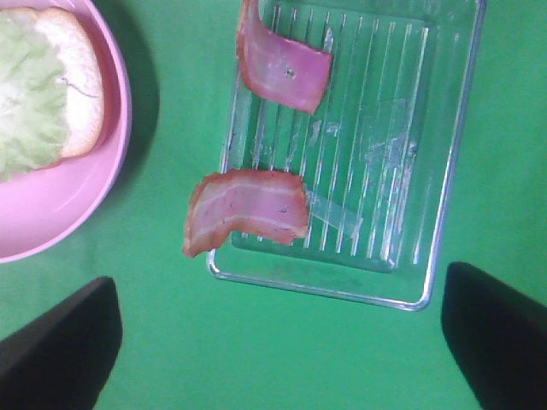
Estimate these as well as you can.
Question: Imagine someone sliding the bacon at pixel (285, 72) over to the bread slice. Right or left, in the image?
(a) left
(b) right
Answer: a

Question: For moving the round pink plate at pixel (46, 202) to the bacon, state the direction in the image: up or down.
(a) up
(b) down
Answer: a

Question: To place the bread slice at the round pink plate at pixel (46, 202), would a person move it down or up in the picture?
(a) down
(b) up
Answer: a

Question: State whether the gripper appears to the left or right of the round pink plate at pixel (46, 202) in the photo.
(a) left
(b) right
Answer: b

